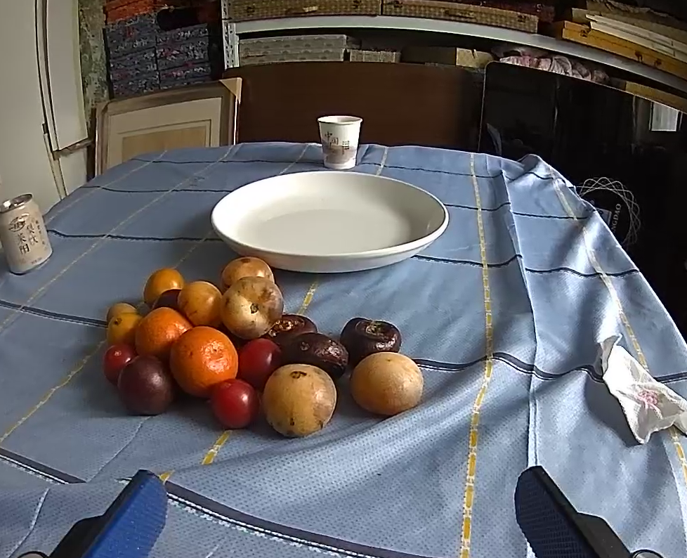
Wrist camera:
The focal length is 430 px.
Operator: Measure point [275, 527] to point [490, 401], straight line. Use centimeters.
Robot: It's about 16.2 centimeters.
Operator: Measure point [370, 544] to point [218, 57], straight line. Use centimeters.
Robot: It's about 174.2 centimeters.
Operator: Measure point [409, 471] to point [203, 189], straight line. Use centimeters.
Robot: It's about 55.0 centimeters.
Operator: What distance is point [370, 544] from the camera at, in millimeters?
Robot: I'd say 179 millimeters.
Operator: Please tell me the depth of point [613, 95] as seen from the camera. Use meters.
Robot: That's 1.147 meters.
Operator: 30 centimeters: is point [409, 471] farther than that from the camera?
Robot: nope
